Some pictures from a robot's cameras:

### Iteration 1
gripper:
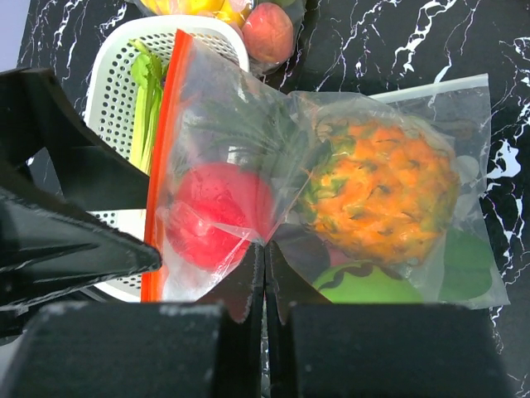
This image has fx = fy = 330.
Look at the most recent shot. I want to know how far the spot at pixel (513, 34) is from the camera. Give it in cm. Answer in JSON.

{"value_cm": 33.6}

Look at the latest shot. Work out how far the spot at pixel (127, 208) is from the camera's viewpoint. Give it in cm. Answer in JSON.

{"value_cm": 24.4}


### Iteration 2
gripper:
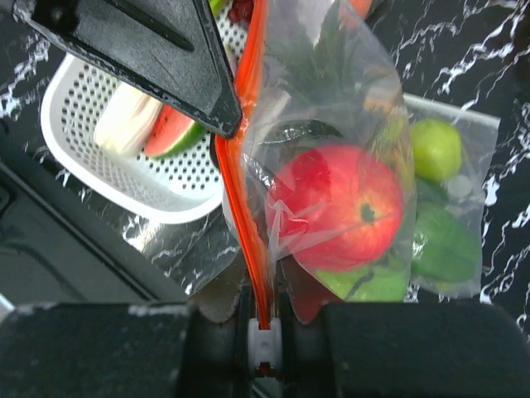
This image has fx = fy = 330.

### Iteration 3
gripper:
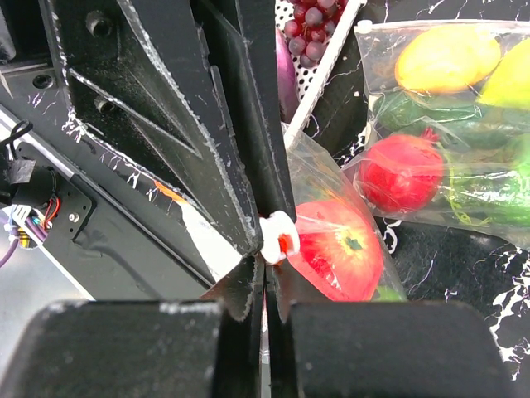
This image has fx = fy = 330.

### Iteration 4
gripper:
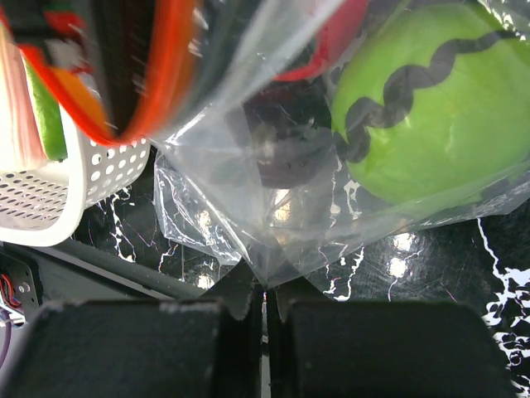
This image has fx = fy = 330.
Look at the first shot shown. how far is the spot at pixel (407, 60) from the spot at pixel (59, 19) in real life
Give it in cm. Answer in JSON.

{"value_cm": 61.6}

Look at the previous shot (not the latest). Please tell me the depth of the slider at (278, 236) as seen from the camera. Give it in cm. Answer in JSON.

{"value_cm": 10.6}


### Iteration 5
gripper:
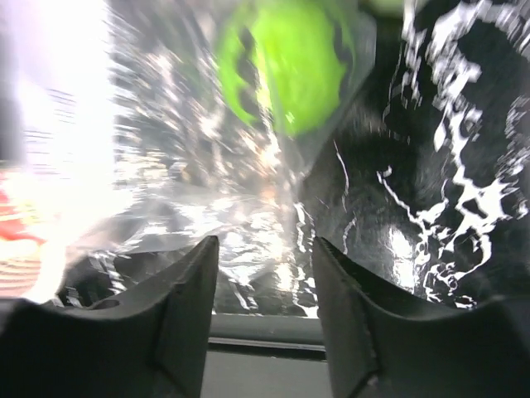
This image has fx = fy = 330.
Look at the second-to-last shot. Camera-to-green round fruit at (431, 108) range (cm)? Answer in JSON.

{"value_cm": 12.5}

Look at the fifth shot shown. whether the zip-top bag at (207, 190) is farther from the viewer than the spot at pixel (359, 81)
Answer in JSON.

{"value": true}

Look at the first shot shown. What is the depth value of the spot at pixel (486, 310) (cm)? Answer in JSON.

{"value_cm": 33.9}

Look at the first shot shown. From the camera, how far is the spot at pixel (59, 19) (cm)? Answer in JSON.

{"value_cm": 59.4}

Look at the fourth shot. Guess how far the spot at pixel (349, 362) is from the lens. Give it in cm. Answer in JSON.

{"value_cm": 3.0}

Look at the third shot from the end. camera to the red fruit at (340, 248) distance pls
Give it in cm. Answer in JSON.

{"value_cm": 18.7}

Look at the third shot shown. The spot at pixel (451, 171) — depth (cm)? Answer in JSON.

{"value_cm": 26.1}

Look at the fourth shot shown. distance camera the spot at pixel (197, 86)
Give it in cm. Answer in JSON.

{"value_cm": 10.6}

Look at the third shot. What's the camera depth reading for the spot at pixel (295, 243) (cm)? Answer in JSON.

{"value_cm": 10.7}

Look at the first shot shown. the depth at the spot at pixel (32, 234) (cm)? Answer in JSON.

{"value_cm": 15.9}

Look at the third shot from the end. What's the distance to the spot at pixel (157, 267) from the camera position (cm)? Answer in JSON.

{"value_cm": 43.7}

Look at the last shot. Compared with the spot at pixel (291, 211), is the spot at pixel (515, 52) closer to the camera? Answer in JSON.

{"value": true}

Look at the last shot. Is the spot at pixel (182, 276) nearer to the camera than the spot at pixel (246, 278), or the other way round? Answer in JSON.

{"value": "spot at pixel (182, 276)"}

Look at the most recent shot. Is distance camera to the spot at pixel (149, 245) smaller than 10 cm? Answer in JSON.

{"value": false}

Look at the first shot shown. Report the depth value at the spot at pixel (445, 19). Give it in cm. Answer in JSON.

{"value_cm": 35.9}

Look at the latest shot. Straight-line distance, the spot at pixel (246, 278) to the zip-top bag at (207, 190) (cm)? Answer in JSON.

{"value_cm": 8.8}

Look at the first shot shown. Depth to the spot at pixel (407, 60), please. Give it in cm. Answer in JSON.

{"value_cm": 37.3}

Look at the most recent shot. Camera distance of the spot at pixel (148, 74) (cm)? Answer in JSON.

{"value_cm": 28.2}

